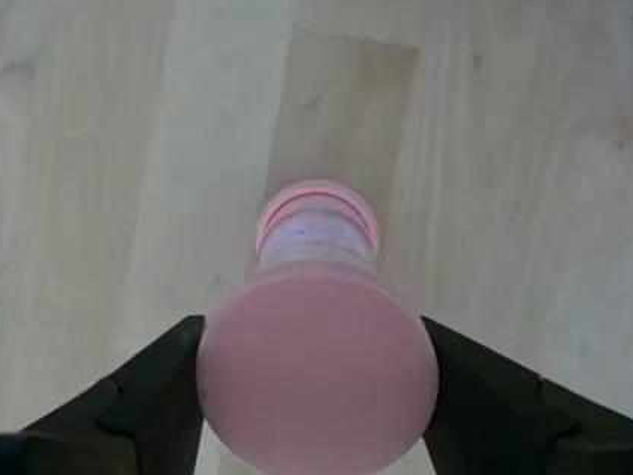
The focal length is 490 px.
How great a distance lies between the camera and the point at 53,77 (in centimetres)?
17.2

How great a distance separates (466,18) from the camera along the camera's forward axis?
186 millimetres

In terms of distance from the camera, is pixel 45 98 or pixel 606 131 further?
pixel 606 131

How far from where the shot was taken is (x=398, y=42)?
18.4 cm

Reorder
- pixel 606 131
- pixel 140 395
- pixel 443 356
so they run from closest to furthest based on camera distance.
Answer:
pixel 140 395, pixel 443 356, pixel 606 131

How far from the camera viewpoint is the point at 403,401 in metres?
0.084

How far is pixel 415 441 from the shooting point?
8.6 cm

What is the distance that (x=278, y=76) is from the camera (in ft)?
0.591

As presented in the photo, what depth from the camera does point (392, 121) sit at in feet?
0.607

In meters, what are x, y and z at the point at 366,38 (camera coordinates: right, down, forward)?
(0.018, -0.073, 0.183)

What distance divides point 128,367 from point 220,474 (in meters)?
0.128

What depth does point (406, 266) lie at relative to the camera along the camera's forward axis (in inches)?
7.37

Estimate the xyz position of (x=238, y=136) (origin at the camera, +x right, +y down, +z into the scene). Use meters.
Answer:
(-0.029, -0.037, 0.180)

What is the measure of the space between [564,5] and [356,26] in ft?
0.249

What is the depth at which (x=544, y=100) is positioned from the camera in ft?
0.624

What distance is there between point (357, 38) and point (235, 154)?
6.2 cm

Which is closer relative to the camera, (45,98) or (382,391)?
(382,391)

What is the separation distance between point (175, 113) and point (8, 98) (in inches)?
2.49

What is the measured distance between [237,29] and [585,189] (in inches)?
5.58

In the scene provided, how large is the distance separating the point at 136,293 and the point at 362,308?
0.122 m

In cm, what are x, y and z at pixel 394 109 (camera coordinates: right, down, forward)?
(2.8, -4.7, 18.5)

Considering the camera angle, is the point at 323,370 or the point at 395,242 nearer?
the point at 323,370

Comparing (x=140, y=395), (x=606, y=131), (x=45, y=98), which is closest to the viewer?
(x=140, y=395)
